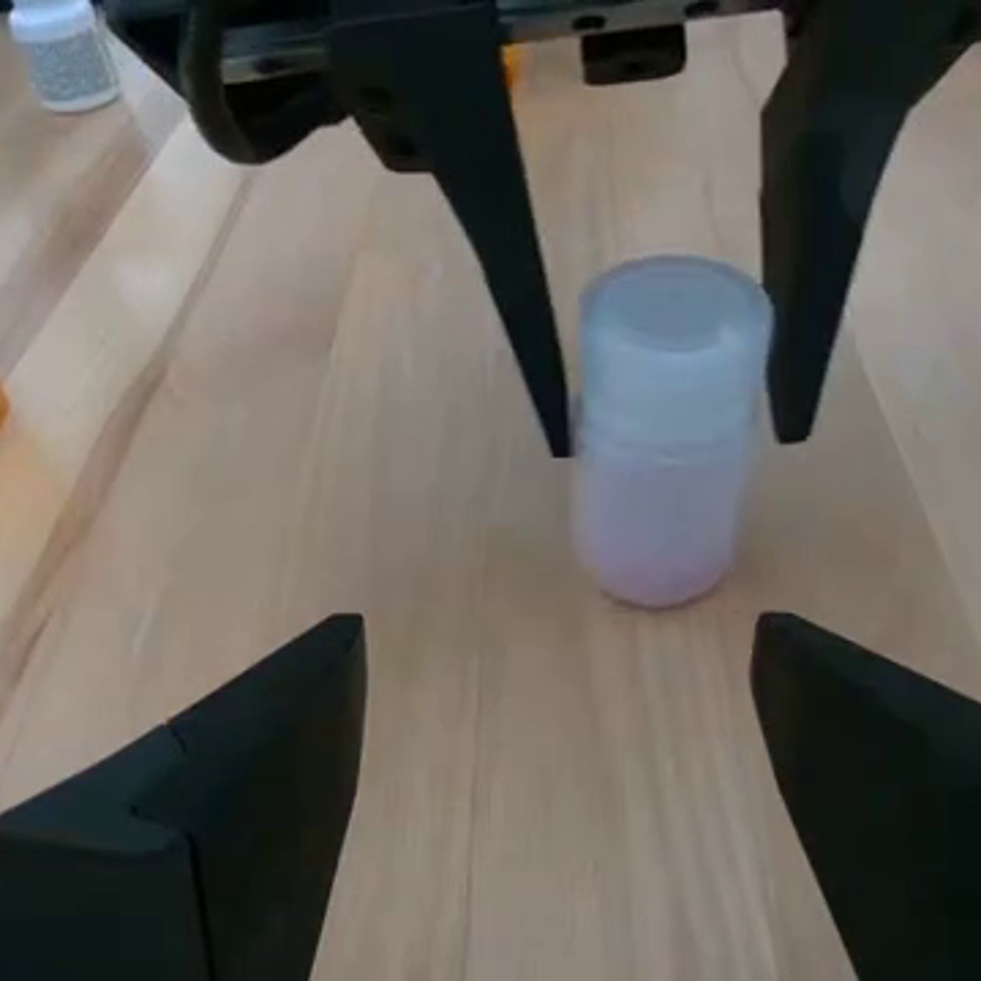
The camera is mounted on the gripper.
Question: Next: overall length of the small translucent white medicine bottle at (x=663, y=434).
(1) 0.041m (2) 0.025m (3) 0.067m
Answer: (3)

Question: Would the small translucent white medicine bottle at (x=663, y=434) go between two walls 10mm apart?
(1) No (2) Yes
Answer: (1)

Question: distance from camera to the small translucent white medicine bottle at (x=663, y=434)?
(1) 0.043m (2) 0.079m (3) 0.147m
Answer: (3)

